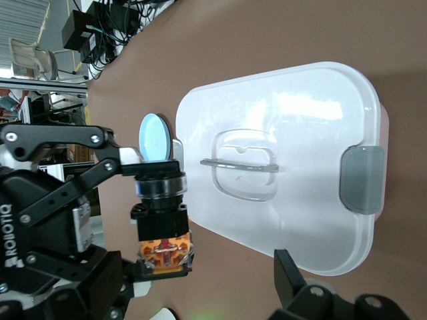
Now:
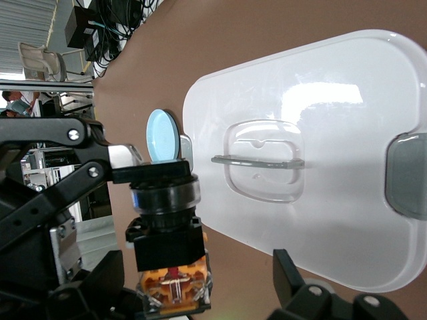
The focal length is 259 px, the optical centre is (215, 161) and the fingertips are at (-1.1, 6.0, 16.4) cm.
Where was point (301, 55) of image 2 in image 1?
[277, 77]
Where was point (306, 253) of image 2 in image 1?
[278, 244]
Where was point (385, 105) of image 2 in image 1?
[340, 123]
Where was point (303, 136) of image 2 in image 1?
[279, 145]
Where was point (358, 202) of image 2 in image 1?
[319, 200]
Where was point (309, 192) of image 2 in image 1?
[282, 192]
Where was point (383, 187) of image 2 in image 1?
[338, 188]
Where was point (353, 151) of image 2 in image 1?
[316, 158]
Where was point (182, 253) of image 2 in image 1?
[172, 228]
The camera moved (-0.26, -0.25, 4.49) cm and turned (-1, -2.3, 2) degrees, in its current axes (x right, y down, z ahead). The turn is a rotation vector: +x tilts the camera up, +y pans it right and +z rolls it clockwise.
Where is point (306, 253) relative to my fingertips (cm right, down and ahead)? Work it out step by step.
Match in image 1: (278, 244)
Lens distortion: small, but there's too little parallax to triangulate reliably
Depth by eye: about 27.7 cm
Right of the camera: about 9.9 cm
Down from the camera: about 9.9 cm
Offset = (right, down, depth) - fingertips = (9.9, 9.9, 27.7) - (-1.1, 6.0, 16.4) = (11.0, 3.9, 11.3) cm
If I closed now, would that point be between the fingertips? no
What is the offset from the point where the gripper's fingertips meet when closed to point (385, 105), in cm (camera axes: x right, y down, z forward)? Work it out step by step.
Match in image 1: (340, 123)
Lens distortion: small
With the camera's turn undone = (340, 123) rotated by (1, 2.3, -2) degrees = (352, 113)
Disparity in x = 352 - 385 = -33 px
Pixels from centre = 352 - 215 = 137 px
Depth = (focal length * move right - pixels from centre * move ahead) / disparity = (259 * (-0.26) - 137 * 4.49) / (-33) = (-67.34 - 615.13) / (-33) = -682.47 / (-33) = 20.7 cm
Right of the camera: about 13.8 cm
Down from the camera: about -4.5 cm
Offset = (right, down, depth) - fingertips = (13.8, -4.5, 20.7) - (-1.1, 6.0, 16.4) = (14.9, -10.5, 4.3) cm
If I closed now, would that point be between the fingertips? no
